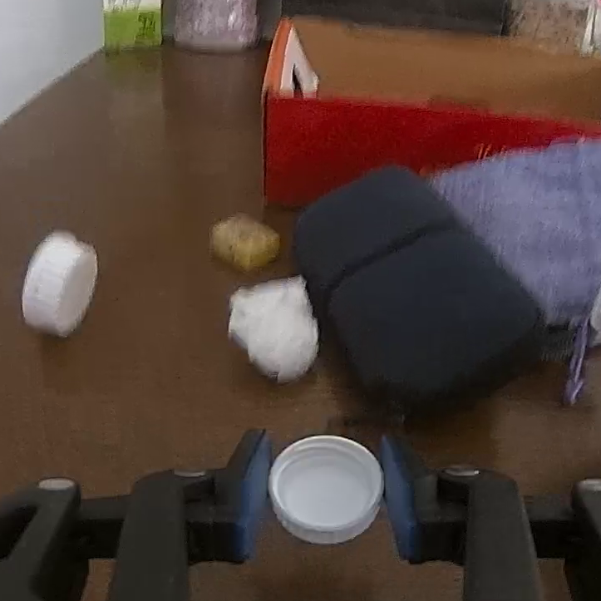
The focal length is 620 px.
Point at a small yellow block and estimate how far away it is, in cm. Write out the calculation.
Position in the image: (245, 241)
Endpoints: (211, 228), (275, 260)
Size in the image = √((275 − 211)² + (260 − 228)²) = 72 px
Real size ≈ 3.7 cm
Depth = focal length × real size ÷ size in the image = 620 × 3.7 ÷ 72 = 31.9 cm
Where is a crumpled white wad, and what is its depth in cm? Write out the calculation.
Position in the image: (274, 324)
Endpoints: (261, 283), (286, 382)
Size in the image = √((286 − 261)² + (382 − 283)²) = 102 px
Real size ≈ 4.2 cm
Depth = focal length × real size ÷ size in the image = 620 × 4.2 ÷ 102 = 25.5 cm
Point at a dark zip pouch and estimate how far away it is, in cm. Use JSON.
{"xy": [410, 293], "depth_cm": 23.8}
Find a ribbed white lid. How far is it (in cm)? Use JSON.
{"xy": [58, 283], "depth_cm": 23.6}
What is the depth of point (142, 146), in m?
0.44
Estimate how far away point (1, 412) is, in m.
0.22
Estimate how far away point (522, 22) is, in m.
0.66
